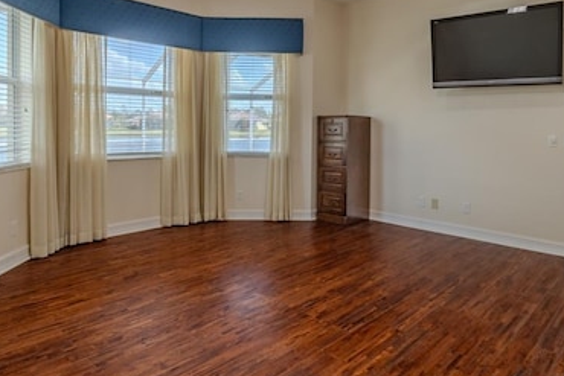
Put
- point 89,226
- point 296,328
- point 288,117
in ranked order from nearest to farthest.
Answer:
point 296,328 < point 89,226 < point 288,117

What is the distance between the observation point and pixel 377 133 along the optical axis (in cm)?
550

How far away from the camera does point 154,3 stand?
183 inches

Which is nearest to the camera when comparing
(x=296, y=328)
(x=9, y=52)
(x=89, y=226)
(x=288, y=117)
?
(x=296, y=328)

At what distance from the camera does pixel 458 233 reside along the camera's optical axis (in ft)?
16.0

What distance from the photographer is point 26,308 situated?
300 cm

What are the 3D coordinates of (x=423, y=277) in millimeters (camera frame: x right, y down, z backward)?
(1190, 734, -3594)

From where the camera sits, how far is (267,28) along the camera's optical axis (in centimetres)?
506

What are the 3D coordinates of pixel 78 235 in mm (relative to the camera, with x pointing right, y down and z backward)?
(-2086, 455, -4372)

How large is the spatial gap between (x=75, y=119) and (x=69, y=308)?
2.02 meters

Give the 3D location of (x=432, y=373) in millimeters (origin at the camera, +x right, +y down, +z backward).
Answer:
(779, 944, -2271)

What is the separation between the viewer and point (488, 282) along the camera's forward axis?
11.5 ft

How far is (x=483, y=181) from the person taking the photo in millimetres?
4630

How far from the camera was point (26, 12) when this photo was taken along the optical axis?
347cm

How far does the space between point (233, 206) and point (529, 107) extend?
3.63 m

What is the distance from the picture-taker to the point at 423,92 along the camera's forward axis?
4.99 metres

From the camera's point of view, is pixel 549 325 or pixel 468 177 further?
pixel 468 177

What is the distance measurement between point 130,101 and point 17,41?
53.1 inches

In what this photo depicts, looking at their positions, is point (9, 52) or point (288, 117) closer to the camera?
point (9, 52)

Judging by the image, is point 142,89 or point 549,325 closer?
point 549,325

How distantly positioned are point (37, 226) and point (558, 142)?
5086 millimetres

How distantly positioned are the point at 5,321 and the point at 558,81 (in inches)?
195

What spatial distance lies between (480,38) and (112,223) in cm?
453
